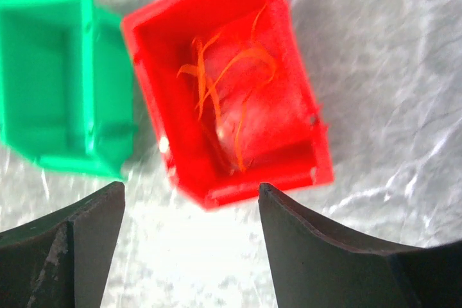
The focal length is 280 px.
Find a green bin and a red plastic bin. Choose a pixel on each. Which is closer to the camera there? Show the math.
Green bin: pixel (62, 63), depth ≈ 33.5 cm
Red plastic bin: pixel (255, 145), depth ≈ 27.6 cm
Compare the depths: 27.6 < 33.5
Closer: red plastic bin
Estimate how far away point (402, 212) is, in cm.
24.4
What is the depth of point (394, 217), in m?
0.247
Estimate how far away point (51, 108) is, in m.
0.328
